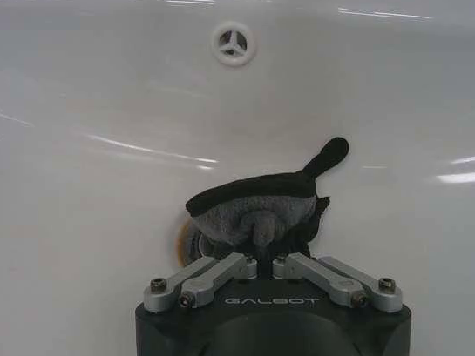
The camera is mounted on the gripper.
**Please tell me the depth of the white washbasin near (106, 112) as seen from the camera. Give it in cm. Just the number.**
25.6

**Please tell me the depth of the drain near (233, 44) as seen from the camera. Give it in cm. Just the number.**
21.9

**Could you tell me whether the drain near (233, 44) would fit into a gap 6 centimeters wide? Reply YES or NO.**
YES

